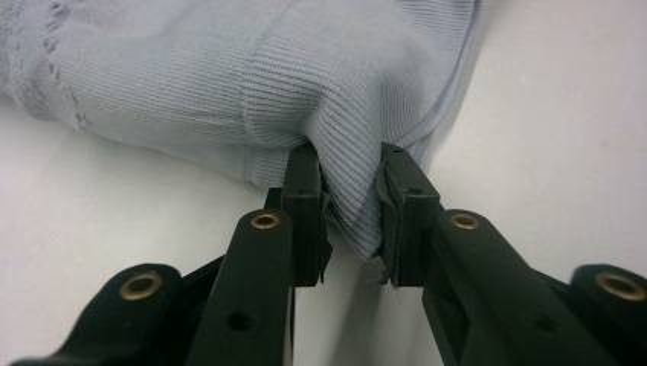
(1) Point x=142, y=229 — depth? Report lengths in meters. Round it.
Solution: About 0.12 meters.
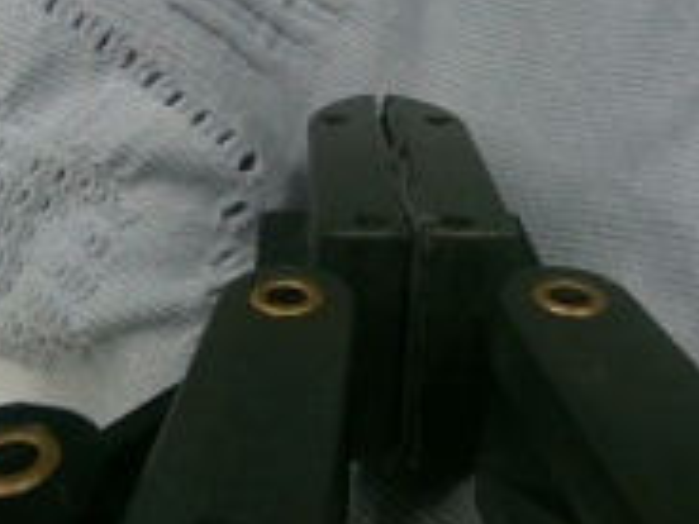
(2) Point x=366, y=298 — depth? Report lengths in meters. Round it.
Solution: About 0.08 meters.
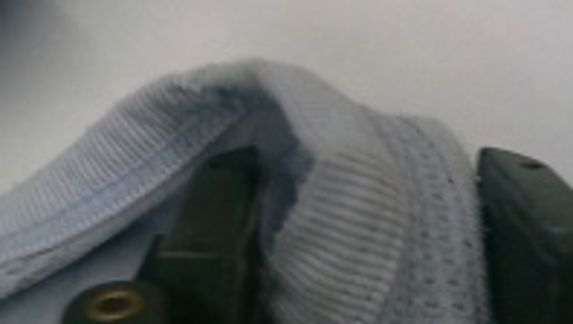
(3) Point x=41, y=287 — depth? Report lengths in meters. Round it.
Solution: About 0.09 meters.
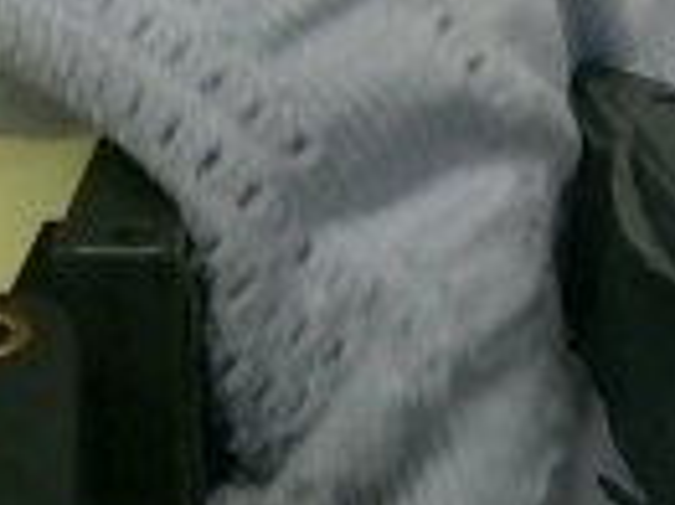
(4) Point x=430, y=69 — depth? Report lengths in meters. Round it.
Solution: About 0.08 meters.
